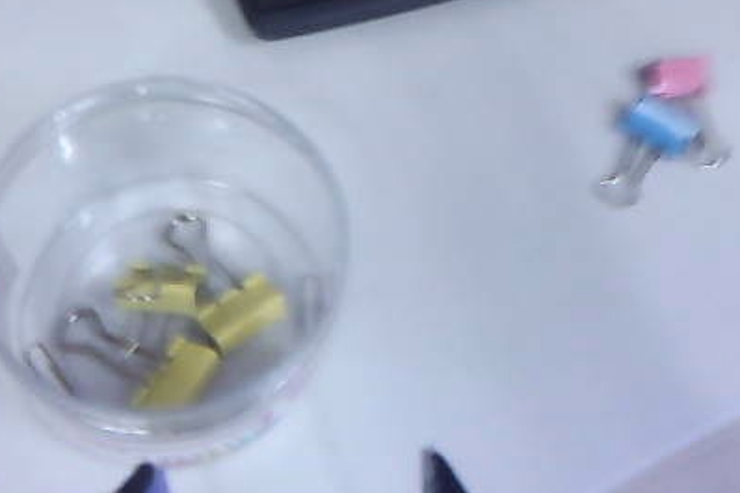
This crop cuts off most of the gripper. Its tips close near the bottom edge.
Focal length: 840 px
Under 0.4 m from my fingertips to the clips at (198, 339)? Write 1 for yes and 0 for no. 1
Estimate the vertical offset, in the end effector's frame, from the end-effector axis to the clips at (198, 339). 0.108 m down
